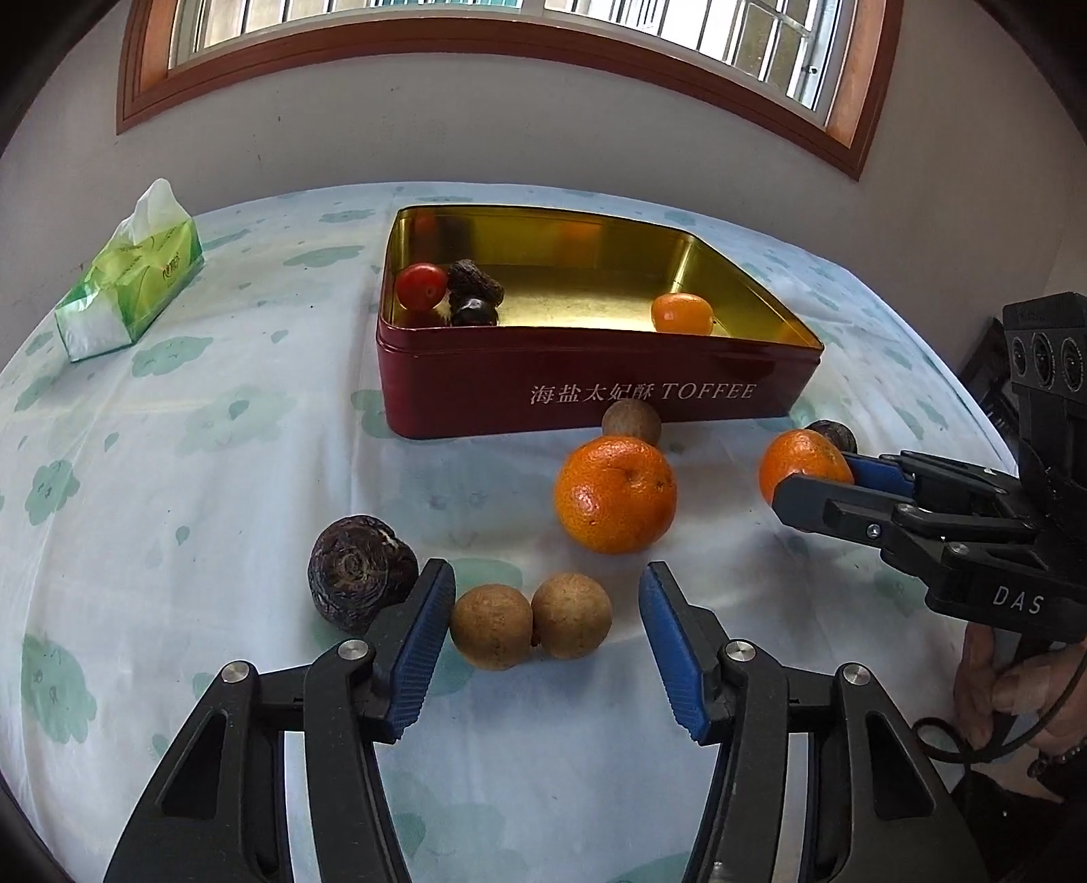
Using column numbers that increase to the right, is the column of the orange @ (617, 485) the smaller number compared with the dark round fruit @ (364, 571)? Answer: no
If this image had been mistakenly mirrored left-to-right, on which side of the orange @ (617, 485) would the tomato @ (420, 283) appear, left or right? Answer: right
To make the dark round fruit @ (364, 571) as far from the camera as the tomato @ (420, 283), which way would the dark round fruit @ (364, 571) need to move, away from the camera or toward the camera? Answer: away from the camera
